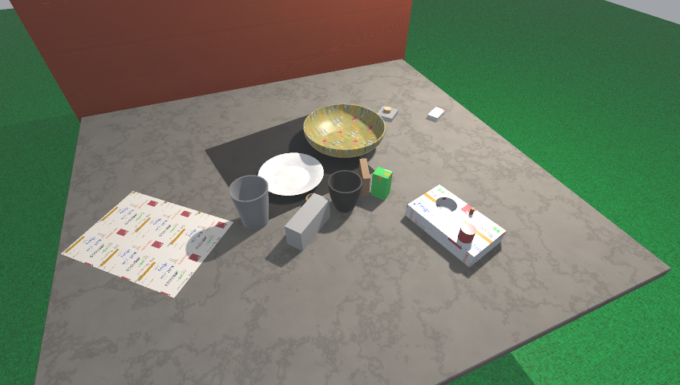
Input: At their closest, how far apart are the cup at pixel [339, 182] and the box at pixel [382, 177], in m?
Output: 0.035
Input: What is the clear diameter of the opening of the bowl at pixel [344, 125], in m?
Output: 0.229
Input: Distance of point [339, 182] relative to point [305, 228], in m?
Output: 0.170
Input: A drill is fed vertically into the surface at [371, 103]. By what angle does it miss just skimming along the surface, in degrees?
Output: 90
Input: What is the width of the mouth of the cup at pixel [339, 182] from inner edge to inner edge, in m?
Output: 0.072
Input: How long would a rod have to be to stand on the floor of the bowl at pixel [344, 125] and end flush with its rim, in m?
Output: 0.059
